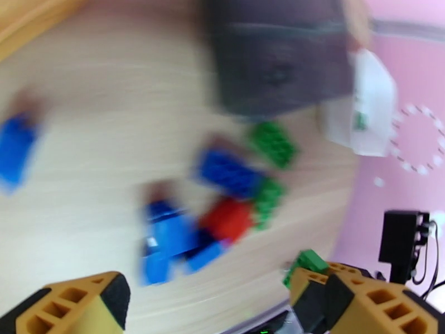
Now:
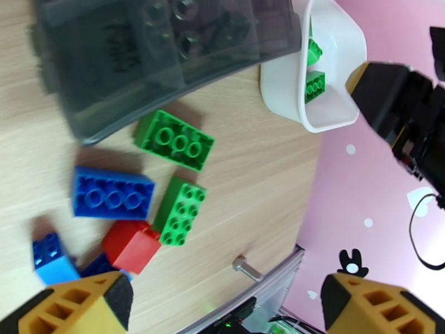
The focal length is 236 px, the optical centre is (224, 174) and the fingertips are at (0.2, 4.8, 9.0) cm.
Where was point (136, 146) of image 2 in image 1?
[249, 142]
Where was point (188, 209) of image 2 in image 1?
[269, 200]
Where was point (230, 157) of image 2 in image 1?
[299, 169]
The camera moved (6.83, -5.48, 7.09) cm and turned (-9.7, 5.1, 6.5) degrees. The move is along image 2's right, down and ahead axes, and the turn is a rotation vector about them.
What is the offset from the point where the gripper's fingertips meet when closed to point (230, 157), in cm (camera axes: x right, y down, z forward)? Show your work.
Same point in image 1: (299, 169)
Lens distortion: too large to triangulate
Depth by eye ≈ 25.9 cm
Right of the camera = (x - centre x) · depth / focal length = (230 - 224) · 25.9 / 236 = 0.7 cm
Down from the camera = (y - centre y) · depth / focal length = (157 - 174) · 25.9 / 236 = -1.9 cm
Offset = (right, down, depth) - fingertips = (0.7, -1.9, 25.9) - (0.2, 4.8, 9.0) = (0.5, -6.7, 16.9) cm
Between the fingers? no
